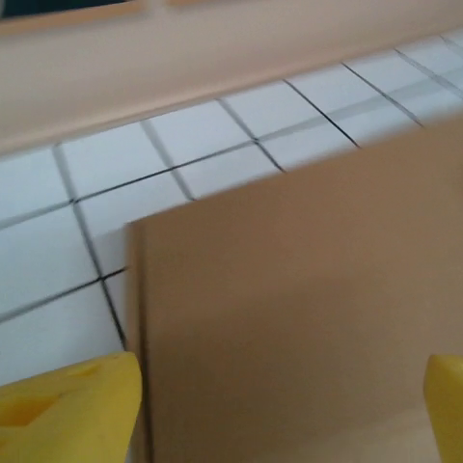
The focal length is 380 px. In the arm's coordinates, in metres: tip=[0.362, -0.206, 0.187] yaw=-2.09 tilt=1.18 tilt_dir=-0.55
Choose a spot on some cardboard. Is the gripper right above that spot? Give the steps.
Cardboard: pixel (295, 296)
Where the gripper would land: (266, 459)
Offset right in the picture ≈ 0.014 m
Offset up in the picture ≈ 0.076 m
Picture right, in the arm's axes = (cos(yaw), sin(yaw)) = (cos(-2.09), sin(-2.09)) = (-0.496, -0.868)
Picture up, in the arm's axes = (-sin(yaw), cos(yaw)) = (0.868, -0.496)
Move = offset right × picture right + offset up × picture up = 0.014 × (-0.496, -0.868) + 0.076 × (0.868, -0.496) = (0.059, -0.050) m
Target = tip + move = (0.362, -0.206) + (0.059, -0.050) = (0.421, -0.256) m
Length of the move = √(0.059² + (-0.050)²) = 0.077 m
Lined up (within 0.02 m)? 0.077 ≥ 0.02, so no
